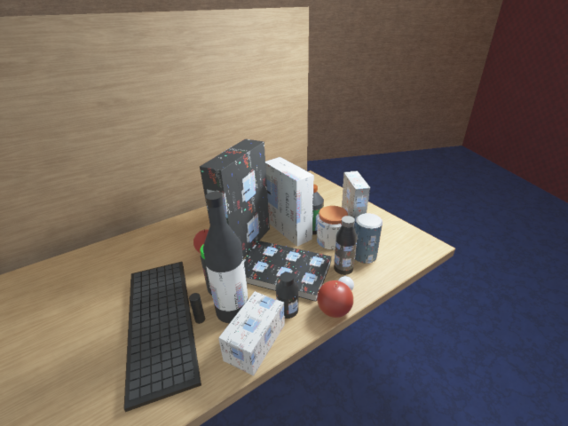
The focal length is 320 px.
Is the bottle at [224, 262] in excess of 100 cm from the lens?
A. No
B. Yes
A

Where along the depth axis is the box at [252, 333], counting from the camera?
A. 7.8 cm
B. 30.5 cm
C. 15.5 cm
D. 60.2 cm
D

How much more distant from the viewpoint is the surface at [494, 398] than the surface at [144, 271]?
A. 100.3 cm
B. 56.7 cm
B

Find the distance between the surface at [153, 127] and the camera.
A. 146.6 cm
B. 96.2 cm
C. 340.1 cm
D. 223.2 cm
B

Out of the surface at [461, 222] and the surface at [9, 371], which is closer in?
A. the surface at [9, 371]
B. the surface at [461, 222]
A

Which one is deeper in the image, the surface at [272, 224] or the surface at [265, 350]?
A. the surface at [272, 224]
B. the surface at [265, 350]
A

